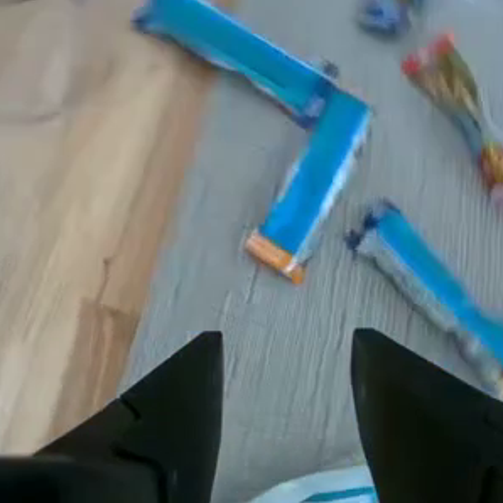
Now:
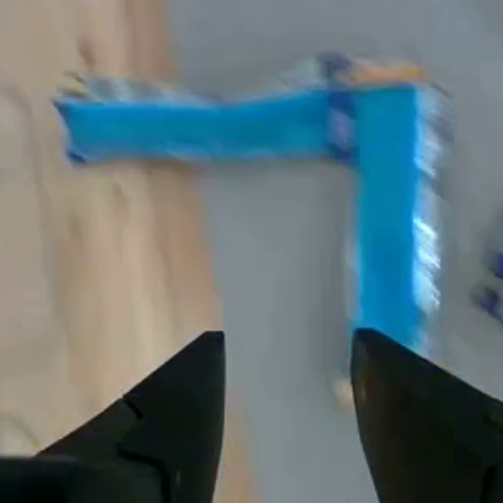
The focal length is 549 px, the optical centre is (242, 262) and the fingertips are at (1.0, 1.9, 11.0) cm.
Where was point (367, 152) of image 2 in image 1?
[325, 124]
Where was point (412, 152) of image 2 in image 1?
[353, 133]
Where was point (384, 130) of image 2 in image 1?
[342, 117]
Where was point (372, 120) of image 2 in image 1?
[336, 109]
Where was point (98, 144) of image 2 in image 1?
[167, 22]
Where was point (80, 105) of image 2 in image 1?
out of view
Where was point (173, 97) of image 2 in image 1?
[237, 24]
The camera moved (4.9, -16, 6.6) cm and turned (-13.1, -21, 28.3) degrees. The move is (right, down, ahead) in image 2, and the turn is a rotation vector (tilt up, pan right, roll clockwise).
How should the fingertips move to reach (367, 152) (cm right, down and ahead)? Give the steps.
In image 1: (325, 124)
Lens distortion: small
Corrected for the turn = (325, 124) rotated by (13.1, 21, -28.3) degrees = (433, -126)
Parallax in y = -126 − 152 = -278 px
Pixels from centre = -126 − 262 = -388 px
Depth = (focal length × move down − pixels from centre × move ahead) ÷ parallax = (549 × (-16) − (-388) × 6.6) ÷ (-278) = (-8784 − (-2560.8)) ÷ (-278) = -6223.2 ÷ (-278) = 22.4 cm
Right of the camera = (x − centre x) × depth ÷ focal length = (367 − 242) × 22.4 ÷ 549 = 5.1 cm
Down from the camera = (y − centre y) × depth ÷ focal length = (152 − 262) × 22.4 ÷ 549 = -4.5 cm
Offset = (right, down, depth) − fingertips = (5.1, -4.5, 22.4) − (1.0, 1.9, 11.0) = (4.1, -6.4, 11.4) cm
Would closing now pinch that exact spot? no
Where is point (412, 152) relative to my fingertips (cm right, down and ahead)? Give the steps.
In image 1: (353, 133)
Lens distortion: small
Corrected for the turn = (353, 133) rotated by (13.1, 21, -28.3) degrees = (471, -140)
Parallax in y = -140 − 152 = -292 px
Pixels from centre = -140 − 262 = -402 px
Depth = (focal length × move down − pixels from centre × move ahead) ÷ parallax = (549 × (-16) − (-402) × 6.6) ÷ (-292) = (-8784 − (-2653.2)) ÷ (-292) = -6130.8 ÷ (-292) = 21.0 cm
Right of the camera = (x − centre x) × depth ÷ focal length = (412 − 242) × 21.0 ÷ 549 = 6.5 cm
Down from the camera = (y − centre y) × depth ÷ focal length = (152 − 262) × 21.0 ÷ 549 = -4.2 cm
Offset = (right, down, depth) − fingertips = (6.5, -4.2, 21.0) − (1.0, 1.9, 11.0) = (5.5, -6.1, 10.0) cm
Would closing now pinch that exact spot? no
